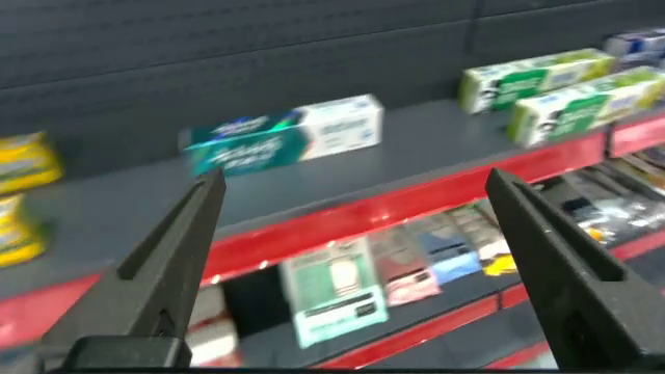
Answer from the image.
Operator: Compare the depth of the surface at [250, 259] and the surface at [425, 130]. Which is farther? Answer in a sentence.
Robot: Of the surface at [250, 259] and the surface at [425, 130], the more remote from the camera is the surface at [425, 130].
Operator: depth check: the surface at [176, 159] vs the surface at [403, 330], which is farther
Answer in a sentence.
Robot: In this photo, of the surface at [176, 159] and the surface at [403, 330], the more distant one is the surface at [403, 330].
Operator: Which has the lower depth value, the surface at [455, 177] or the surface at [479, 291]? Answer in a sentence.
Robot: Comparing the surface at [455, 177] and the surface at [479, 291], the smaller distance from the camera belongs to the surface at [455, 177].
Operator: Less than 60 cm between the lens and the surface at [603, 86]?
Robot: yes
